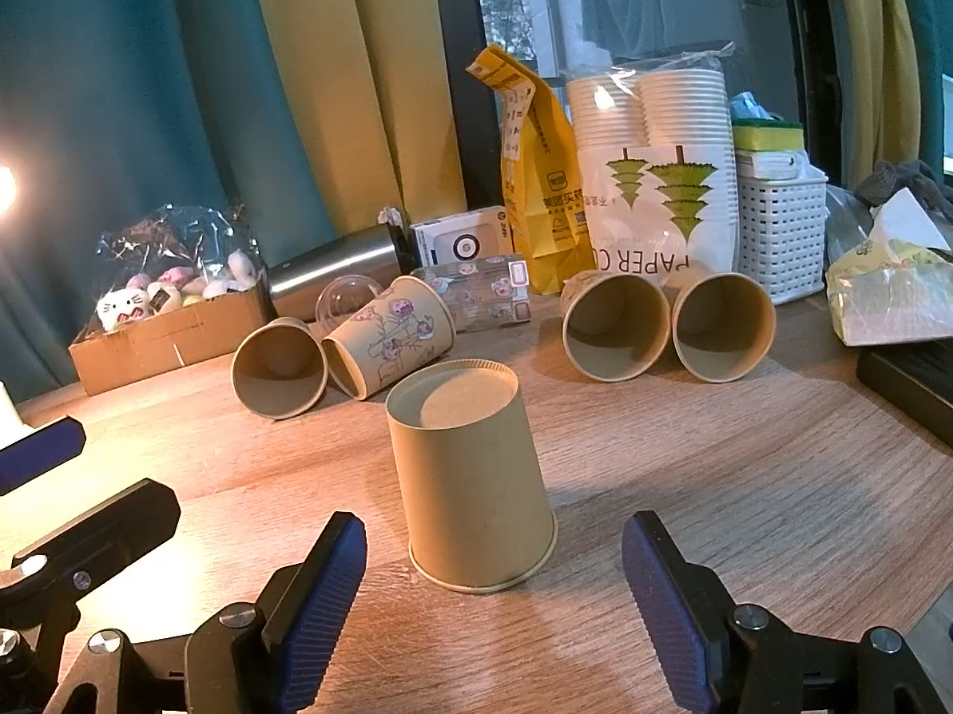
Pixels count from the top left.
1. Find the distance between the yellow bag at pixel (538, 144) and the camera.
Depth: 0.445m.
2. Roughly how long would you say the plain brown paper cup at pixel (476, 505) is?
around 0.098m
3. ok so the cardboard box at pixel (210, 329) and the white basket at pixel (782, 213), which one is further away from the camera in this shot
It would be the cardboard box.
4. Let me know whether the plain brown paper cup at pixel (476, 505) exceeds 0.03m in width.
Yes
